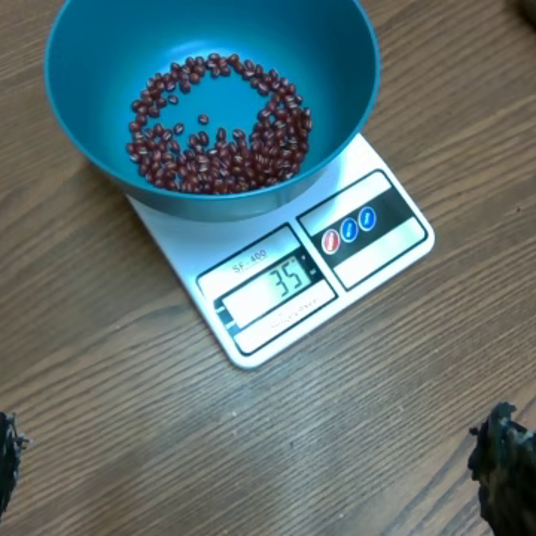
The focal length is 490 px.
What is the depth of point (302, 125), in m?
0.299
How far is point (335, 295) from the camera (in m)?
0.293
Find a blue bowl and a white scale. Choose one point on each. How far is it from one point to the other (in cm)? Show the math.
Blue bowl: at (118, 39), depth ≈ 28.3 cm
White scale: at (279, 267), depth ≈ 29.3 cm
Gap in the image plane ≈ 16.4 cm
Depth gap = 29.3 - 28.3 = 1.0 cm
Distance = √(gap in the image plane² + depth gap²) = √(16.4² + 1.0²) = 16.4 cm
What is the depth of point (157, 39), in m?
0.301
